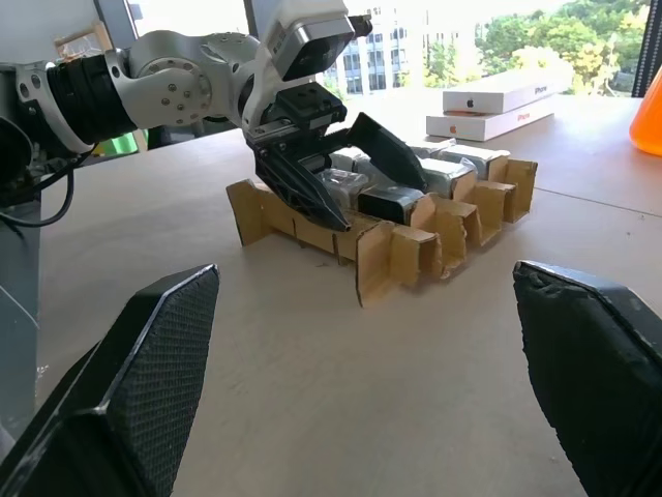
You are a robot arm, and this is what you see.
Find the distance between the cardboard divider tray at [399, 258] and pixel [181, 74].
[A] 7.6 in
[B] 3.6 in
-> [A] 7.6 in
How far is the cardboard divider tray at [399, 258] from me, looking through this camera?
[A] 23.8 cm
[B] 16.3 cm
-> [A] 23.8 cm
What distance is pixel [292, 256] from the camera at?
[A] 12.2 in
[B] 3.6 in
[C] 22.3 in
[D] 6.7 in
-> [A] 12.2 in
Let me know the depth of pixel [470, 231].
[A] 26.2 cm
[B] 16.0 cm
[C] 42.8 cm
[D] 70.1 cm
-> [A] 26.2 cm
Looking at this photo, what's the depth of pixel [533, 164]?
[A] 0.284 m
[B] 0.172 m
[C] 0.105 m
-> [A] 0.284 m
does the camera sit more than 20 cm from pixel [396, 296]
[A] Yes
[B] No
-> [A] Yes
